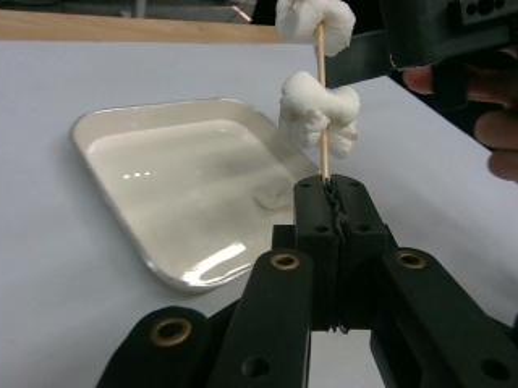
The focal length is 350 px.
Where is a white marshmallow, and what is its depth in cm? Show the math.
Pixel: (298, 29)
Edge pixels: (277, 28), (352, 28)
Size in pixels = 352 - 277 = 75 px
True size ≈ 2.4 cm
Depth = focal length * true size / size in pixels = 350 * 2.4 / 75 = 11.2 cm
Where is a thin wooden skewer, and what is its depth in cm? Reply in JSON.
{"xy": [319, 28], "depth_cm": 11.1}
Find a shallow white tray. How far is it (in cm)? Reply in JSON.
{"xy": [185, 157], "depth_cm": 26.0}
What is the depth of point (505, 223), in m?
0.366
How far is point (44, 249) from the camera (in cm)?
17.7
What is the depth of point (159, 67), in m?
0.338
